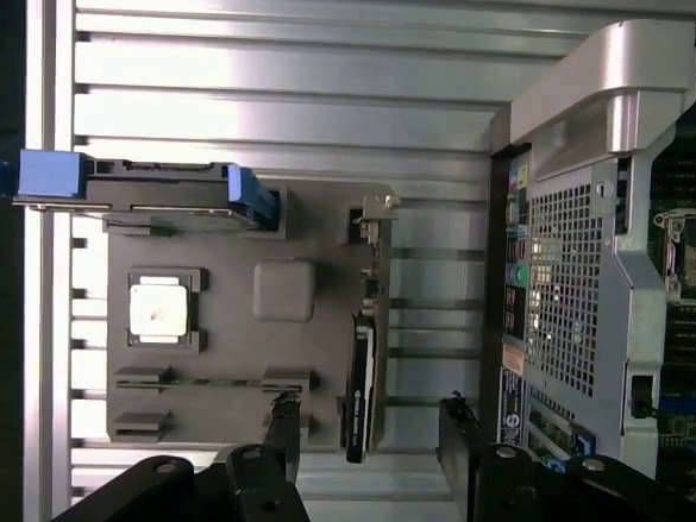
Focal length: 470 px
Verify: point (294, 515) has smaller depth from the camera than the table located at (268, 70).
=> Yes
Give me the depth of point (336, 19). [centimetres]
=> 36.9 cm
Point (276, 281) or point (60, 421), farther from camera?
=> Point (60, 421)
